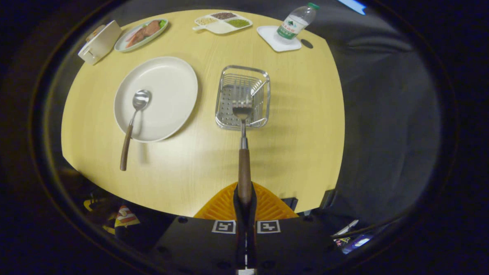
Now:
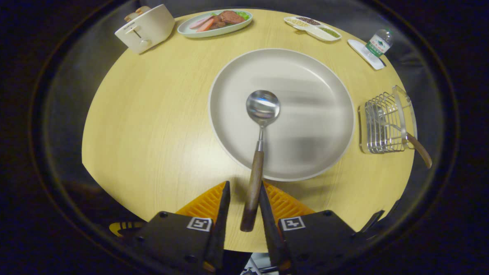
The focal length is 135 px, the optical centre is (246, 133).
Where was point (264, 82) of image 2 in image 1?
[147, 83]
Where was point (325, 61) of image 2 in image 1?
[207, 54]
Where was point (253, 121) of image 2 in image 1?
[135, 109]
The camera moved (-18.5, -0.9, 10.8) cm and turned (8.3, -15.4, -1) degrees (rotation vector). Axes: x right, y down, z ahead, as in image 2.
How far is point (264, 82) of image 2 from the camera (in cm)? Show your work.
Same point in image 1: (147, 83)
Lens distortion: too large to triangulate
Depth ≈ 19.1 cm
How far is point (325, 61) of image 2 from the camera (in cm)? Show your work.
Same point in image 1: (207, 54)
Lens distortion: too large to triangulate
Depth ≈ 21.2 cm
